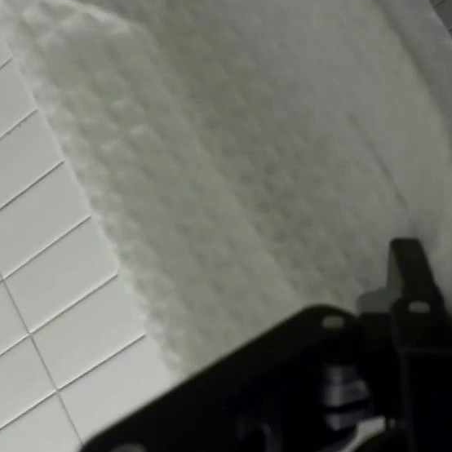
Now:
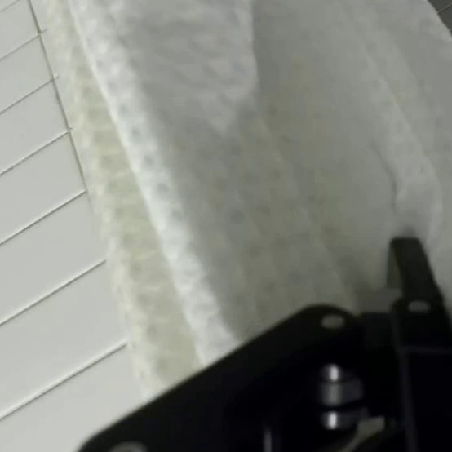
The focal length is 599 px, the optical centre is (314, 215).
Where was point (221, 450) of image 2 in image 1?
on the gripper
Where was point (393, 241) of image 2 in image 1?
on the gripper
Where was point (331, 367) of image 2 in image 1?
on the gripper
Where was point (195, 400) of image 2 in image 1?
on the gripper
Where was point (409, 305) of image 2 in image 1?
on the gripper
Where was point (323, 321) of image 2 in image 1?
on the gripper
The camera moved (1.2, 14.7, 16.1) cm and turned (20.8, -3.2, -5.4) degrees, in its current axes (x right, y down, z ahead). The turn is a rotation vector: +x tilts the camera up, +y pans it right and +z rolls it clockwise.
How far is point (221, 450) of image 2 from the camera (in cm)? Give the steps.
Match in image 1: it moves with the camera, so can't triangulate
Depth ≈ 8.7 cm
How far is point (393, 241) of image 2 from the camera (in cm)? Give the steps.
Match in image 1: it moves with the camera, so can't triangulate
Depth ≈ 16.3 cm
